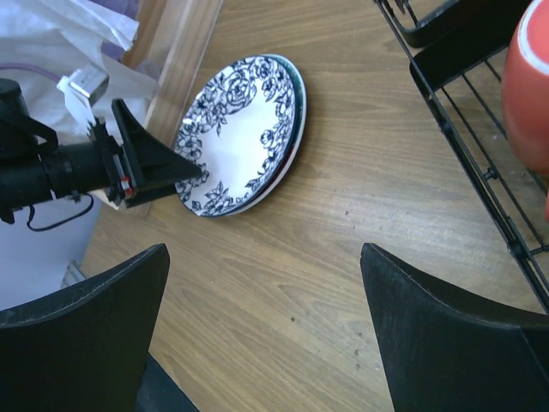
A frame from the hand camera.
If you swept your gaze across the photo from one side edge to the other, which edge, left or right, should you start from to reach the orange mug as early as possible? -> right
Should a planner that only sees the left half of the picture be able to grasp the orange mug? -> no
